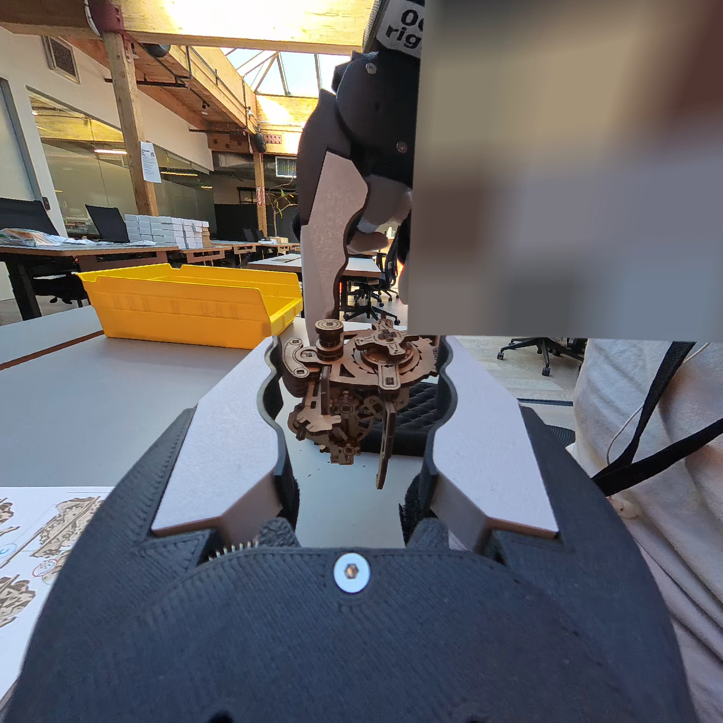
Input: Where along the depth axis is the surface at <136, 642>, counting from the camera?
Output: 4.3 centimetres
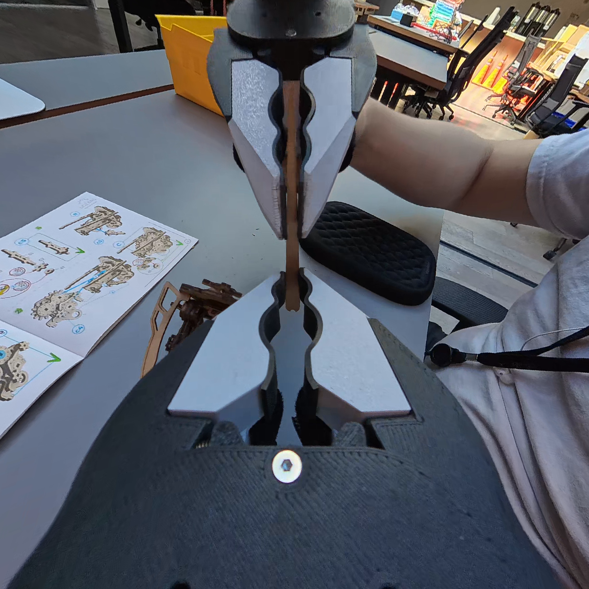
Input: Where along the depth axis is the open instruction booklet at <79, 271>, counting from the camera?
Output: 22.5 centimetres
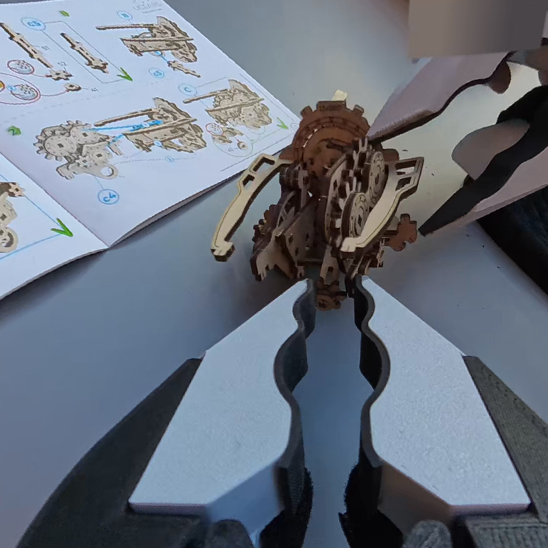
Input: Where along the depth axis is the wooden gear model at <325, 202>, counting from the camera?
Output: 14.4 centimetres
